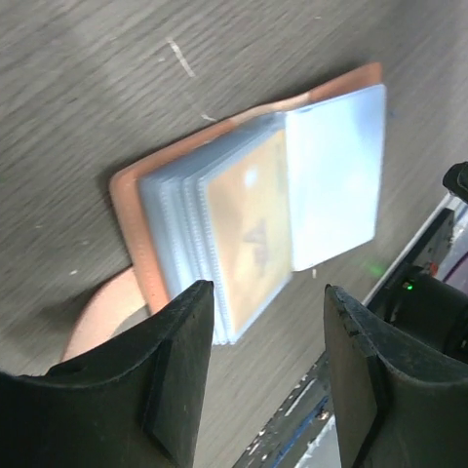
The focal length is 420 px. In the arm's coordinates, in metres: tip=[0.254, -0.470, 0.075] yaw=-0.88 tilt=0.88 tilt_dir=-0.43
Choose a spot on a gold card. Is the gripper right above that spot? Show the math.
Gold card: at (247, 192)
Going straight down, the gripper lands at: (214, 257)
Offset right in the picture: about 0.021 m
Offset up in the picture: about 0.020 m
Picture right, in the arm's axes = (cos(yaw), sin(yaw)) = (cos(-0.88), sin(-0.88)) = (0.637, -0.771)
Picture up, in the arm's axes = (-sin(yaw), cos(yaw)) = (0.771, 0.637)
Move = offset right * picture right + offset up * picture up = 0.021 * (0.637, -0.771) + 0.020 * (0.771, 0.637) = (0.029, -0.003) m
Target = tip + move = (0.254, -0.470) + (0.029, -0.003) = (0.283, -0.473) m
Length of the move = sqrt(0.029^2 + (-0.003)^2) = 0.029 m
Lined up (within 0.02 m)? 0.029 >= 0.02, so no
